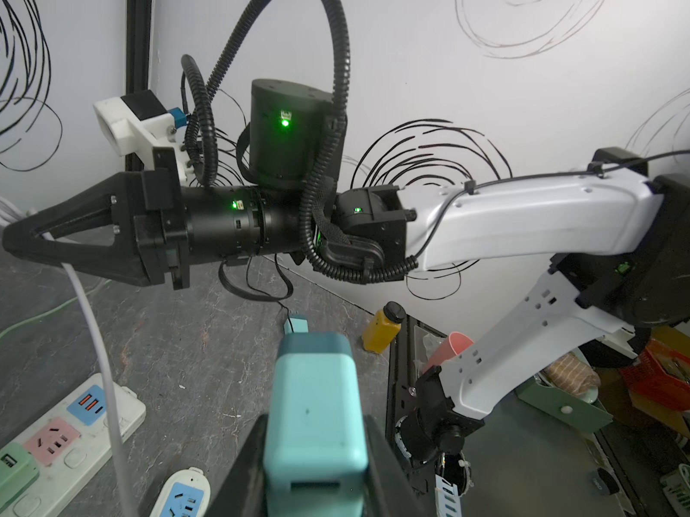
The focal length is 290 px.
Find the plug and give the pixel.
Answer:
[315, 417]

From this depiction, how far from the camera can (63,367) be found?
335 millimetres

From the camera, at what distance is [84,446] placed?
0.898ft

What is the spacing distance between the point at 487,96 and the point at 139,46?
2.190 ft

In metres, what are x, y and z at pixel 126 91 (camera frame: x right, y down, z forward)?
(-0.472, -0.336, 0.581)

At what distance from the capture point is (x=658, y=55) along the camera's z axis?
469mm

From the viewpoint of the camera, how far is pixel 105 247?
6.76 inches

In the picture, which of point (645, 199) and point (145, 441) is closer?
point (645, 199)

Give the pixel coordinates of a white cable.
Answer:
(93, 322)

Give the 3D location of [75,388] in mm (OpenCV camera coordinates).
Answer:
(-339, 154, 327)

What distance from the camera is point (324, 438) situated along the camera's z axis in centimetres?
7.0

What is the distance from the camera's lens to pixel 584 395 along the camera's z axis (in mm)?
697

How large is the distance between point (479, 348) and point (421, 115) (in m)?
0.388

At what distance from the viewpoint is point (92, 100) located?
1.712 ft

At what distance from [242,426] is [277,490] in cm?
38.5

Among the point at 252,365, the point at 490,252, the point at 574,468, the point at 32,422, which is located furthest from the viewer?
the point at 574,468

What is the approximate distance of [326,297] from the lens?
2.191ft

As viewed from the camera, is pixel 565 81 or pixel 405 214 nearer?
pixel 405 214

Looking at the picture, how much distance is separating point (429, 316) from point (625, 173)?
534 millimetres
